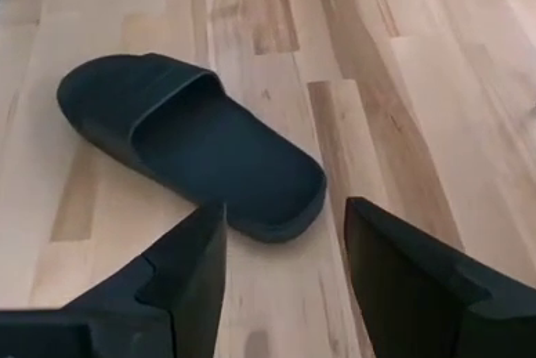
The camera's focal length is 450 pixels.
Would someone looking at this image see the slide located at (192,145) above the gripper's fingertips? yes
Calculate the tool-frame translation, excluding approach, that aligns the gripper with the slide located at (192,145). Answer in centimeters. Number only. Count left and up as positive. [5.4, -6.8]
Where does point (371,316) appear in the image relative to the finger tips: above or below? below
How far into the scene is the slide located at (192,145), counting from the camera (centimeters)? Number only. 33.9
